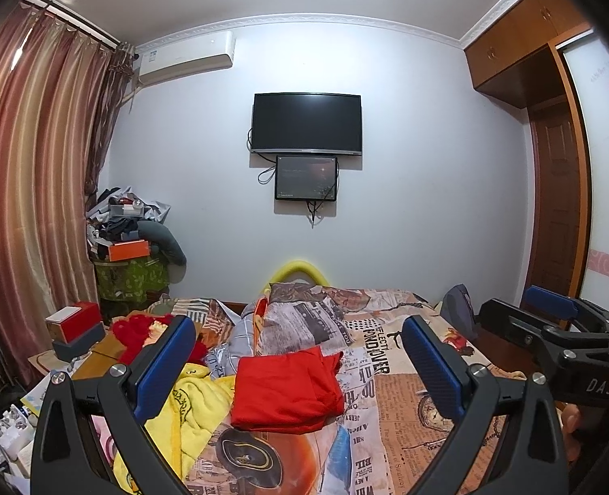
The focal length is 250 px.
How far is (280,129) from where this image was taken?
4.947 feet

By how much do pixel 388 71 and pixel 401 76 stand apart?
10.1cm

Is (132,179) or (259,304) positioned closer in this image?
(259,304)

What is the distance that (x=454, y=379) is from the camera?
8.0 cm

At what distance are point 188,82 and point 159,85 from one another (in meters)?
0.313

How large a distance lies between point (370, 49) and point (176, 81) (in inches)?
62.38

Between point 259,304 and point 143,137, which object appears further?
point 143,137

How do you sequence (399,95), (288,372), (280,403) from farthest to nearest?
(399,95)
(288,372)
(280,403)

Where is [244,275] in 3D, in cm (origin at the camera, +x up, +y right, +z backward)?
(-20.1, -43.6, -176.0)

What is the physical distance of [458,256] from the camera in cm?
169.6

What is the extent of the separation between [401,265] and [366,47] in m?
1.729

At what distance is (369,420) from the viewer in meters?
0.397

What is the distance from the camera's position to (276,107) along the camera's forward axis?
1480 millimetres

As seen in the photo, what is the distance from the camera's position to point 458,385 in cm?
7.6

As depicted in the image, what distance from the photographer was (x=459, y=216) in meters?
1.647

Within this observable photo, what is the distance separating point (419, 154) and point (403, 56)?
0.871 meters

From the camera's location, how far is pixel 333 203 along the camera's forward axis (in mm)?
1660

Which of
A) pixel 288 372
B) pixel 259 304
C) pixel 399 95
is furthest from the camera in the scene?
pixel 399 95

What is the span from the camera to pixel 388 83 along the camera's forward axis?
1.490m

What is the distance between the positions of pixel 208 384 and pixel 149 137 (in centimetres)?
194.0

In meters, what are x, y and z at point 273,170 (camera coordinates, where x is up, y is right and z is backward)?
(0.527, -0.207, -1.633)

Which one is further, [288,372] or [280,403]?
[288,372]

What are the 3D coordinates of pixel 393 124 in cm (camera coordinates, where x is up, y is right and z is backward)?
(87.9, 64.7, -155.1)
